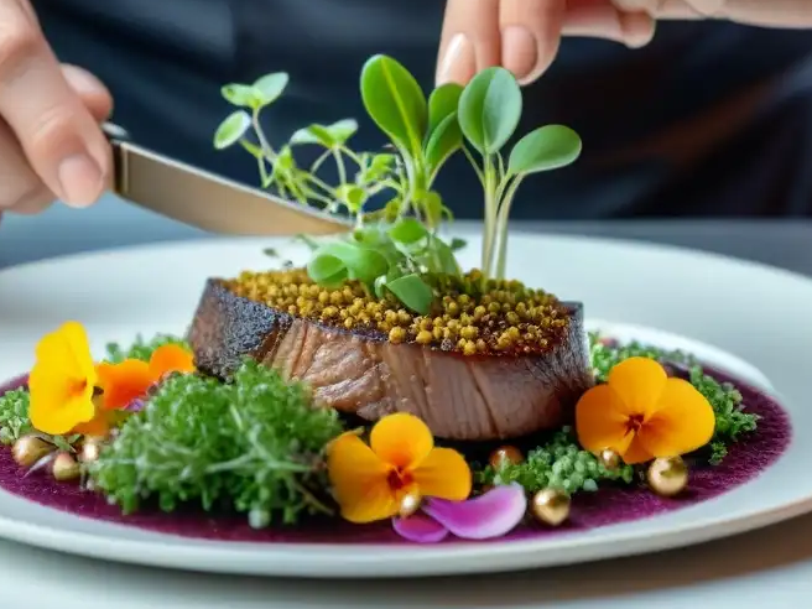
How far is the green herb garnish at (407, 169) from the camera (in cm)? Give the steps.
Endpoints: (213, 142), (582, 144)
Actual size ≈ 7.8 cm
Size in pixels = √((582 − 213)² + (144 − 142)²) = 369 px
Focal length ≈ 2490 px
Depth = focal length × actual size / size in pixels = 2490 × 7.8 / 369 = 52.6 cm
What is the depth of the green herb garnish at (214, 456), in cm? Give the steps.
Endpoints: (87, 475), (334, 505)
Actual size ≈ 4.6 cm
Size in pixels = √((334 − 87)² + (505 − 475)²) = 249 px
Depth = focal length × actual size / size in pixels = 2490 × 4.6 / 249 = 46.0 cm
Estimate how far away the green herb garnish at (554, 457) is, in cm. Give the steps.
Endpoints: (475, 476), (634, 471)
Actual size ≈ 3.1 cm
Size in pixels = √((634 − 475)² + (476 − 471)²) = 159 px
Depth = focal length × actual size / size in pixels = 2490 × 3.1 / 159 = 48.5 cm
